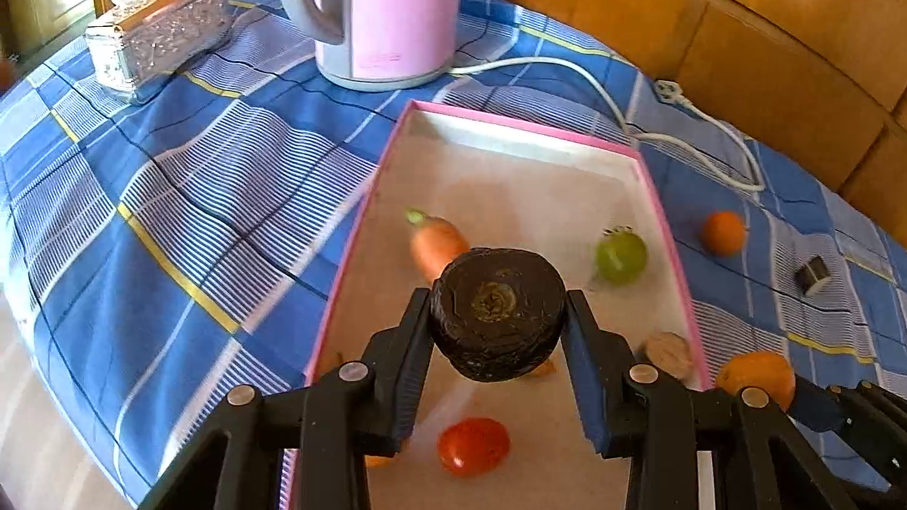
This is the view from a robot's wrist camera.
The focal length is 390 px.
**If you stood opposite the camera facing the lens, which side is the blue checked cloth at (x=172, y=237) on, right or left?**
right

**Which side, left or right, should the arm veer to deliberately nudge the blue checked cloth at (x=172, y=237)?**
left

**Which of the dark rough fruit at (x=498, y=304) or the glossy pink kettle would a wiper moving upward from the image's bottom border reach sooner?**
the dark rough fruit

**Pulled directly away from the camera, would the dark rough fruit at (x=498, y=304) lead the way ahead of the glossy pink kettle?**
no

